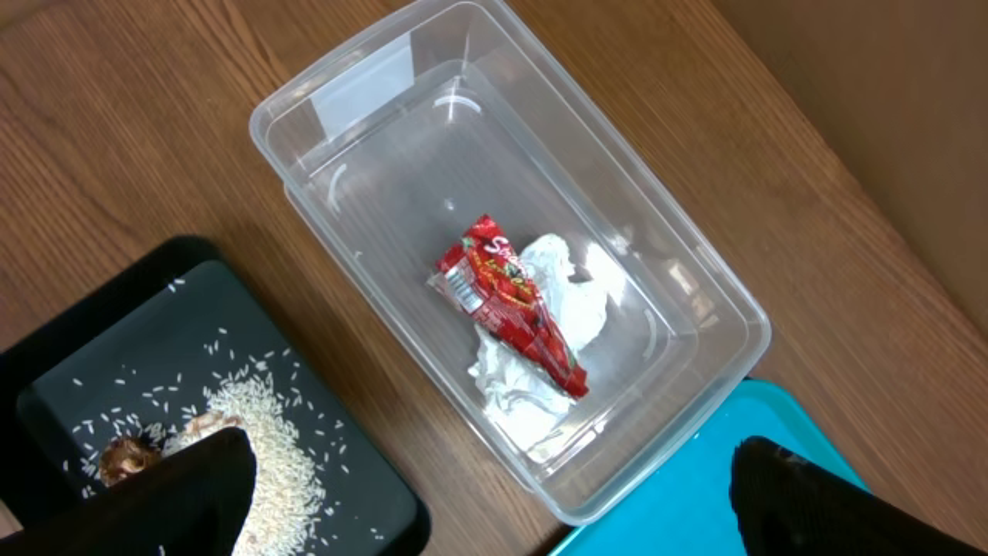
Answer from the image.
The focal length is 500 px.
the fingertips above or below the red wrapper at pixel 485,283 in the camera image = below
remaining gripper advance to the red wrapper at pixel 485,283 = 23 cm
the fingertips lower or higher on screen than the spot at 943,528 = higher
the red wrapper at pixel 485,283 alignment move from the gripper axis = left: 1 cm, down: 8 cm
